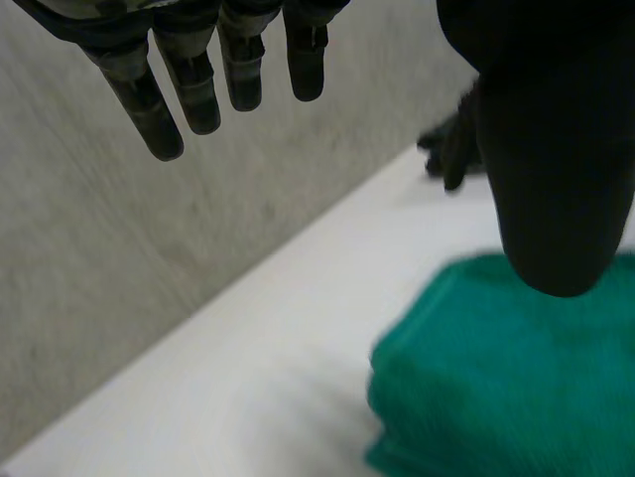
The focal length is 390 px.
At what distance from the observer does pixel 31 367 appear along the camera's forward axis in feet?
1.796

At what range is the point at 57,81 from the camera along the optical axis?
549 mm

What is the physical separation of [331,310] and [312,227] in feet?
1.100

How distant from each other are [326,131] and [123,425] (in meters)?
0.608

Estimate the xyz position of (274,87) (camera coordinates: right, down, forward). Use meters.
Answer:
(-0.083, -0.288, 0.727)

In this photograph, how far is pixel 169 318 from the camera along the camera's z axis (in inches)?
25.40

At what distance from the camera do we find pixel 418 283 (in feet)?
1.310

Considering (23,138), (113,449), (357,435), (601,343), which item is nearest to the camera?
(601,343)

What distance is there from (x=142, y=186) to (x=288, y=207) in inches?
10.29

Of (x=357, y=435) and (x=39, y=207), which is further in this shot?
(x=39, y=207)

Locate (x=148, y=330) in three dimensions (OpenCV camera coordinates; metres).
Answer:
(-0.276, 0.143, 0.628)

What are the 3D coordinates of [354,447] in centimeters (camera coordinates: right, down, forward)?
(2.5, 14.1, 26.6)

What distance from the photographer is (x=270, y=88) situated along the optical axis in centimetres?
72.2

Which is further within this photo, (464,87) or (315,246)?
(464,87)

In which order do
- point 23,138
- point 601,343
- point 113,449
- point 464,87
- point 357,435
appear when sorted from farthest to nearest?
1. point 464,87
2. point 23,138
3. point 113,449
4. point 357,435
5. point 601,343

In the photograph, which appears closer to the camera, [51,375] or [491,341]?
[491,341]

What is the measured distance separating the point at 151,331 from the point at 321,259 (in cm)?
30.5

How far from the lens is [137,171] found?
2.001 feet

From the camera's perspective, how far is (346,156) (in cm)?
82.1

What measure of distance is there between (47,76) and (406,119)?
69.2 cm

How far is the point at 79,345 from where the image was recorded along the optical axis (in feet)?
1.897

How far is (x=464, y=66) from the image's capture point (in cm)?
100.9

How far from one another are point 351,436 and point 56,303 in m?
0.497
